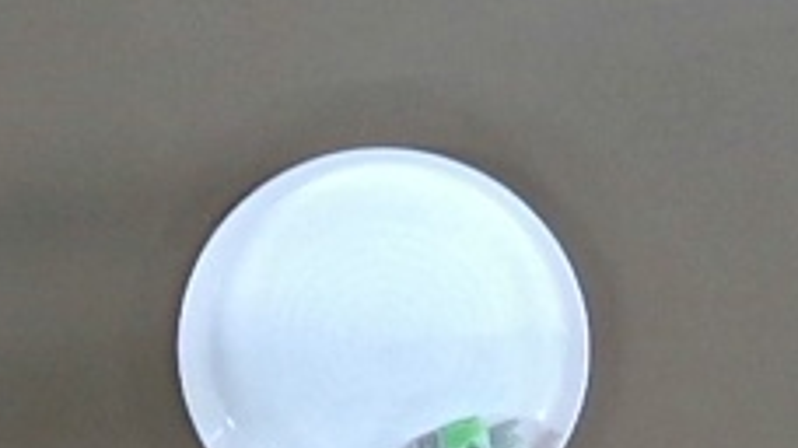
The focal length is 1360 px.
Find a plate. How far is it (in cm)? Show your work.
Position in the image: (379, 299)
Opposite edges: (180, 348), (586, 348)
Apparent span = 586 - 180 = 406 px
Real span ≈ 18.3 cm
Distance from the camera = focal length × real span / apparent span = 1360 × 18.3 / 406 = 61.3 cm
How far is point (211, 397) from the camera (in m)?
0.616
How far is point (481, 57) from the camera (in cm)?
60.8
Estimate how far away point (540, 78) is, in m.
0.609
